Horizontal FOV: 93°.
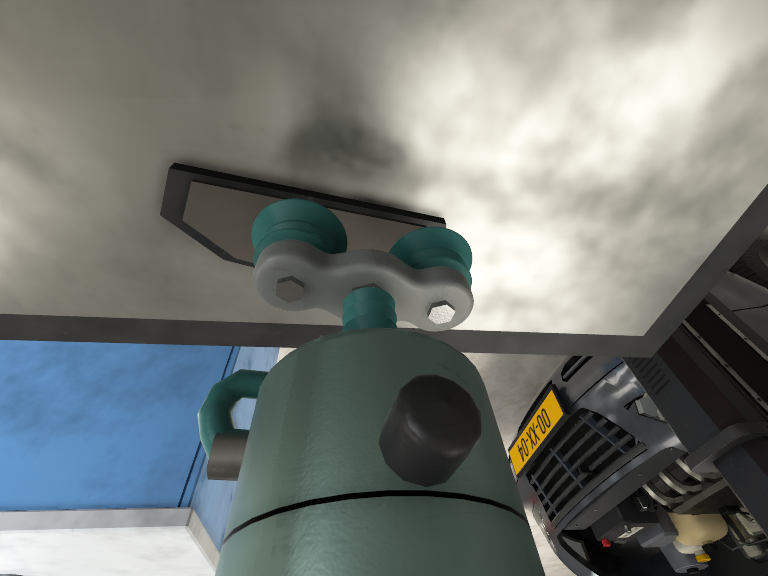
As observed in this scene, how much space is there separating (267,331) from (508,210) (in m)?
0.151

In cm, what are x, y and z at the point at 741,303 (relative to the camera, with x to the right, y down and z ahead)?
(106.4, 4.6, 108.4)

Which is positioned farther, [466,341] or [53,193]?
[466,341]

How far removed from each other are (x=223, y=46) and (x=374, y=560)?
15.4 cm

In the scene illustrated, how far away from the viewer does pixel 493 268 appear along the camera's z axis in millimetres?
197

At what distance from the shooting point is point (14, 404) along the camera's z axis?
676mm

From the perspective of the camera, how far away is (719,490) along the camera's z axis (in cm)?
127.5

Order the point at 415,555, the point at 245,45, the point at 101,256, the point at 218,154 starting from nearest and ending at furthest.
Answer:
the point at 415,555, the point at 245,45, the point at 218,154, the point at 101,256

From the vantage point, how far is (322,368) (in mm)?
63

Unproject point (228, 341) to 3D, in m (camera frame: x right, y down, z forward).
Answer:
(-0.095, 0.033, 0.223)

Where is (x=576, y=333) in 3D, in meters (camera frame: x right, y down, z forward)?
(0.124, 0.029, 0.235)

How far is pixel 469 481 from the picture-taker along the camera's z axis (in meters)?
0.051

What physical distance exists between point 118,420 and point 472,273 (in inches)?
30.00

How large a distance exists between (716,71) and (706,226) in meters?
0.079

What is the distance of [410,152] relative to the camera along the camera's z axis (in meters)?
0.154

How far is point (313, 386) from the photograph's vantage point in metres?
0.061

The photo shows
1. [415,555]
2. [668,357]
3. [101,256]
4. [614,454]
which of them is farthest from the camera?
[614,454]

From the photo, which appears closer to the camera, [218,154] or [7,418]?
[218,154]

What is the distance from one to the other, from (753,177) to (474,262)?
0.437 ft

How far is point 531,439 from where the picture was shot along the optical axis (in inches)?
61.01

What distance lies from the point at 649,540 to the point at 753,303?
1.208m

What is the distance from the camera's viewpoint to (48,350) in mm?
773

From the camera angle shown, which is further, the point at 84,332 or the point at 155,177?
the point at 84,332
